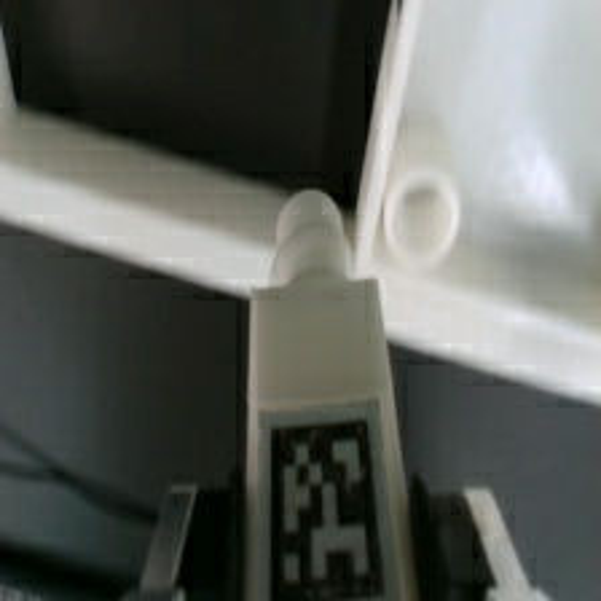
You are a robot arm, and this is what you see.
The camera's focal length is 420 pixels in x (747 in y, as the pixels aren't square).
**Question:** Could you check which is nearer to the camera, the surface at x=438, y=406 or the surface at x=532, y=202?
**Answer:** The surface at x=532, y=202, I think.

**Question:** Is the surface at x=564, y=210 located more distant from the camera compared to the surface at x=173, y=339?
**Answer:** no

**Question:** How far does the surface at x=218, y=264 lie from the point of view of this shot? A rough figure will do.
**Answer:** Roughly 220 mm.

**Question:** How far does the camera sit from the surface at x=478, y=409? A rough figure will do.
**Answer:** 282 mm.

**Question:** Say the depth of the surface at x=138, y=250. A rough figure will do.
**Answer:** That's 220 mm.

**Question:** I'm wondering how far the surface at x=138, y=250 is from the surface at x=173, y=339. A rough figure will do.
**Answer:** About 77 mm.

